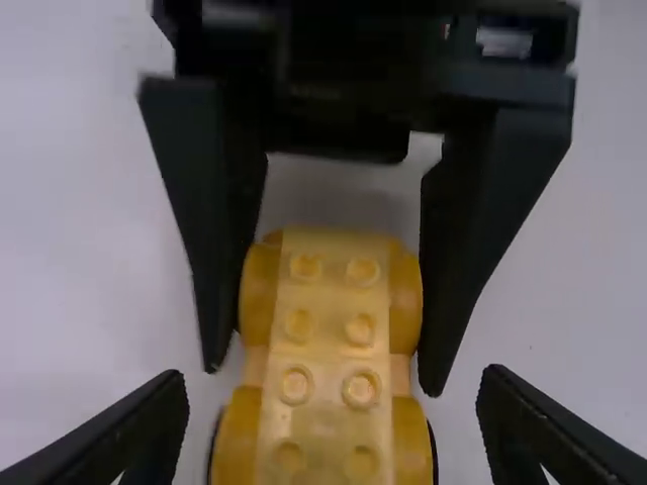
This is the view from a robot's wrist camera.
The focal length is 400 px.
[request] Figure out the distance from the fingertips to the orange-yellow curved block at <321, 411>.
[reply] 0.3in
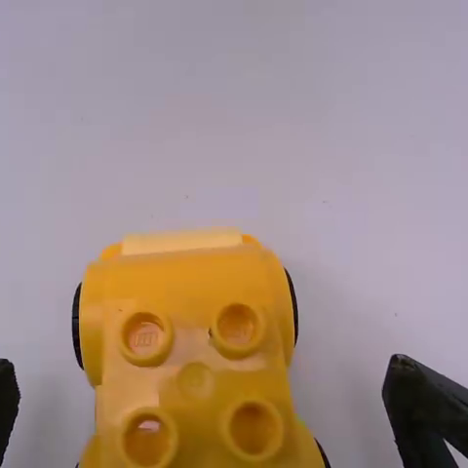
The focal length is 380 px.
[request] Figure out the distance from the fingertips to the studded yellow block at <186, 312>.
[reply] 1.3in
